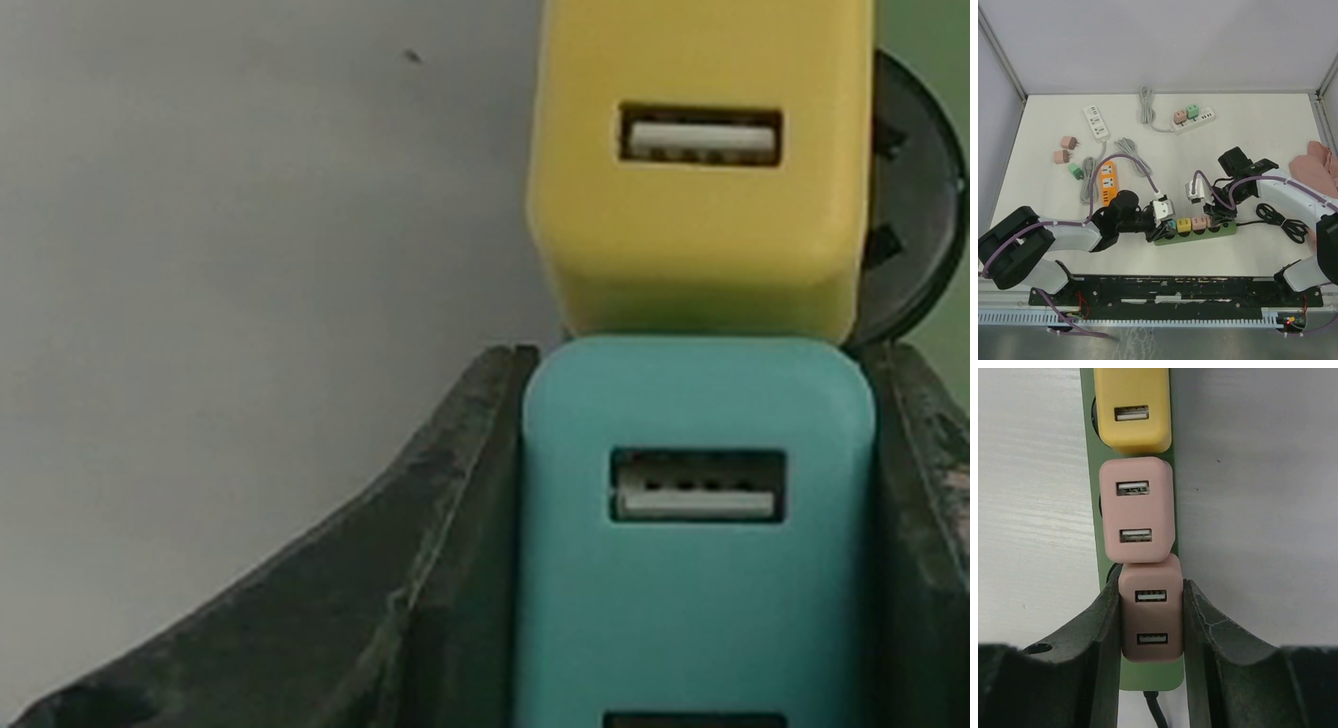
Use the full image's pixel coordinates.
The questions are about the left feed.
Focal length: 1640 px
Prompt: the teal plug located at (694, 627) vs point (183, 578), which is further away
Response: Point (183, 578)

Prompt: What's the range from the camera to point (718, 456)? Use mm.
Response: 117 millimetres

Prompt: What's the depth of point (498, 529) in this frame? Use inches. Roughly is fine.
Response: 4 inches

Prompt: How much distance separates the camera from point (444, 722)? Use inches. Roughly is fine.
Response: 3 inches

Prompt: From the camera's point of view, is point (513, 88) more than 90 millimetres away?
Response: Yes

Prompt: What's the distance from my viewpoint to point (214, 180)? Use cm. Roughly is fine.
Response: 21 centimetres

